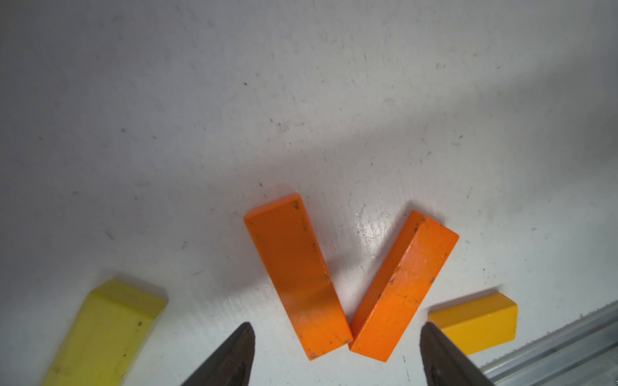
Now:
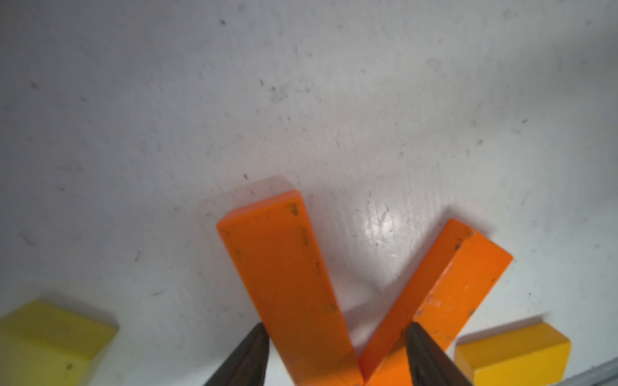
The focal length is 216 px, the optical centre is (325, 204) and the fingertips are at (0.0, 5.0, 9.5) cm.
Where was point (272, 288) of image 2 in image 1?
[281, 261]
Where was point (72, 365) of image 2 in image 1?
[142, 322]
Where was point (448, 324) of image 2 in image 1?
[415, 290]
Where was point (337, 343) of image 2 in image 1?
[330, 303]
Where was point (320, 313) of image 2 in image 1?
[316, 281]
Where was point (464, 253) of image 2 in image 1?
[421, 234]
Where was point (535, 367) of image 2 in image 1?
[491, 326]
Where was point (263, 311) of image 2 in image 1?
[275, 280]
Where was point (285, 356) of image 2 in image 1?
[291, 313]
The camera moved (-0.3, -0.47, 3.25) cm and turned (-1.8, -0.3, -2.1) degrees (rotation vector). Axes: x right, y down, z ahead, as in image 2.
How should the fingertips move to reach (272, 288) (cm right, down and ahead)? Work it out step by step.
Match in image 1: (281, 261)
Lens distortion: small
Corrected for the turn = (281, 261) rotated by (1.8, 0.3, 2.1) degrees = (281, 252)
Shift in y = 252 - 288 = -36 px
Pixels from centre = 252 - 204 = 48 px
Depth = (focal length × move down - pixels from centre × move ahead) / shift = (216 × (-0.47) - 48 × 3.25) / (-36) = (-101.52 - 156) / (-36) = -257.52 / (-36) = 7.2 cm
Right of the camera ≈ -1.8 cm
Down from the camera ≈ 2.6 cm
Offset = (right, down, depth) - fingertips = (-1.8, 2.6, 7.2) - (0.0, 5.0, 9.5) = (-1.8, -2.4, -2.3) cm
Would closing now pinch that exact spot? no
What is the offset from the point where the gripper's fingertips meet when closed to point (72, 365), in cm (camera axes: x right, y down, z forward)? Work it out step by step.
Match in image 1: (142, 322)
Lens distortion: small
Corrected for the turn = (142, 322) rotated by (1.8, 0.3, 2.1) degrees = (143, 306)
Shift in x = 143 - 72 = 71 px
Pixels from centre = 143 - 325 = -182 px
Depth = (focal length × move right - pixels from centre × move ahead) / shift = (216 × (-0.3) - (-182) × 3.25) / 71 = (-64.8 - (-591.5)) / 71 = 526.7 / 71 = 7.4 cm
Right of the camera ≈ -8.8 cm
Down from the camera ≈ 5.1 cm
Offset = (right, down, depth) - fingertips = (-8.8, 5.1, 7.4) - (0.0, 5.0, 9.5) = (-8.8, 0.1, -2.1) cm
Would closing now pinch that exact spot? no
